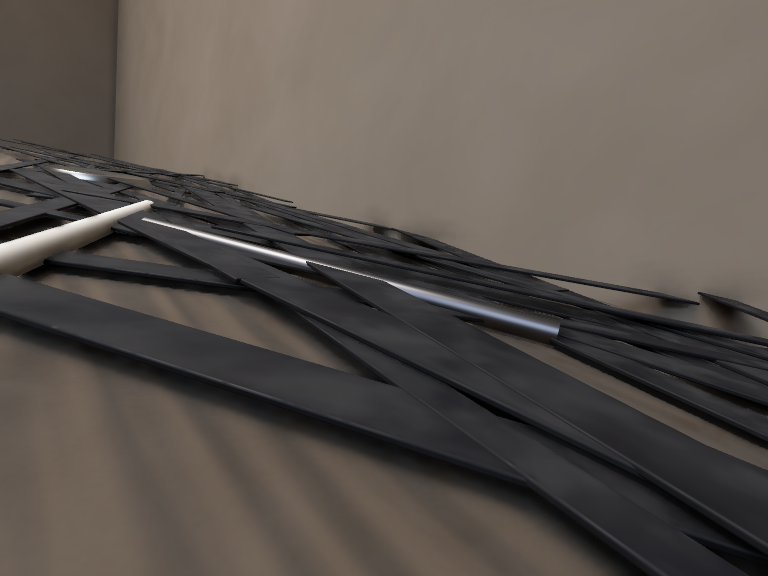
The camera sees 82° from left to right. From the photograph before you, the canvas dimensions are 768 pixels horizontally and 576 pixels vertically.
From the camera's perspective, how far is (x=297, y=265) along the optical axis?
328 millimetres

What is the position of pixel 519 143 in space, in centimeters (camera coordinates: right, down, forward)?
(18.9, -20.1, 61.1)

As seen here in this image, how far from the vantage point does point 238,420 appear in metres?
0.136

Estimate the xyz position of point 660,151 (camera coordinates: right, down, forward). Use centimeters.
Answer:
(30.5, -15.0, 48.3)

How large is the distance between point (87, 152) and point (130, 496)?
119.69 inches

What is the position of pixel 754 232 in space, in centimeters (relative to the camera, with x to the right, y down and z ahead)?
(35.9, -5.4, 42.5)

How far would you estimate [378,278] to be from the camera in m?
0.309

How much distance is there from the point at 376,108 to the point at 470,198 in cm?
29.7

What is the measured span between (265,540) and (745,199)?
526 millimetres

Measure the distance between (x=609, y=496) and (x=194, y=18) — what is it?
6.229ft

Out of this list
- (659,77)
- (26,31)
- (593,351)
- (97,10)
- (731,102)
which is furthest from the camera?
(97,10)

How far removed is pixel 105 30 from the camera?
242.1cm

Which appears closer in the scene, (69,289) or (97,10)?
(69,289)

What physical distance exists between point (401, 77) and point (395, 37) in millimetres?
78

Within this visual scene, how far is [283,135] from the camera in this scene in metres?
1.100

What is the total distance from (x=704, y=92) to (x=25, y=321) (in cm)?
58.6

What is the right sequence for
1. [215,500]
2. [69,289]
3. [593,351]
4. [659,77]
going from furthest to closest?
[659,77] → [593,351] → [69,289] → [215,500]

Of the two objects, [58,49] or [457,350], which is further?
[58,49]

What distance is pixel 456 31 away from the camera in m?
0.688

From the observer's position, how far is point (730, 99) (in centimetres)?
43.6

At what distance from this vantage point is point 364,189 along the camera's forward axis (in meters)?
0.866

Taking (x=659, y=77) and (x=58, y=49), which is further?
(x=58, y=49)

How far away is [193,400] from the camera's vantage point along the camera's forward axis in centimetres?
14.2
